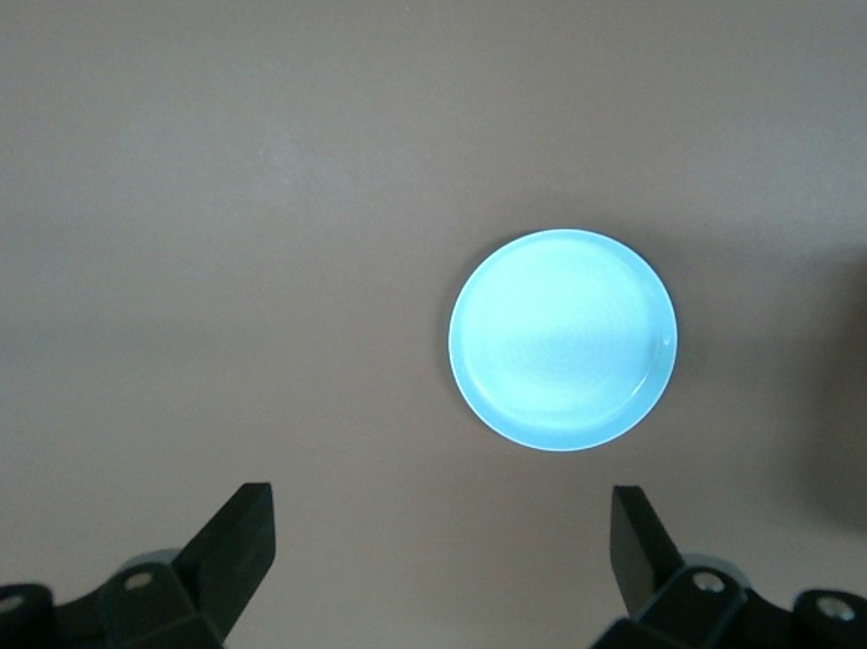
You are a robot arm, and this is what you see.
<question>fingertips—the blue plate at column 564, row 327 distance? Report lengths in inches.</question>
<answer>12.9</answer>
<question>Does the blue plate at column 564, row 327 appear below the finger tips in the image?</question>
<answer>no</answer>
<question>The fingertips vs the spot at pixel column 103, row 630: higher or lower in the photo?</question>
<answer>higher</answer>
